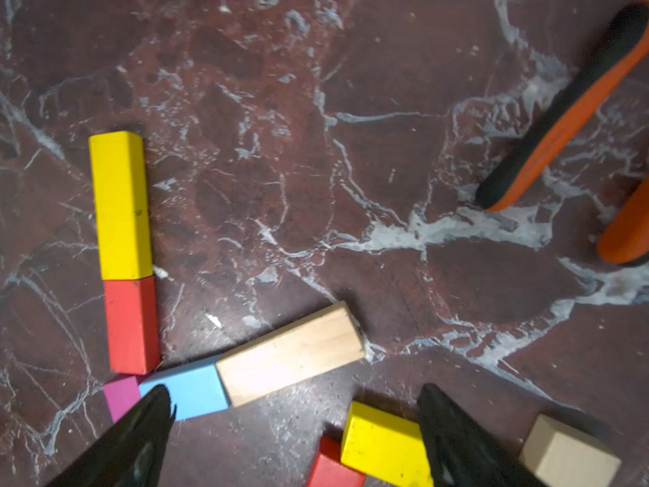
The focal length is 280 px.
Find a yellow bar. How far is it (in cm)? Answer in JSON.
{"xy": [115, 148], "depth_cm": 18.0}
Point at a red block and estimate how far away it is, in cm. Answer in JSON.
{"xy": [131, 307], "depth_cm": 18.5}
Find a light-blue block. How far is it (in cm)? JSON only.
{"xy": [191, 381], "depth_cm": 17.9}
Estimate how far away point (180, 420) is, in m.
0.200
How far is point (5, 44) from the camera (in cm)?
21.2
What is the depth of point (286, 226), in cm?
17.5
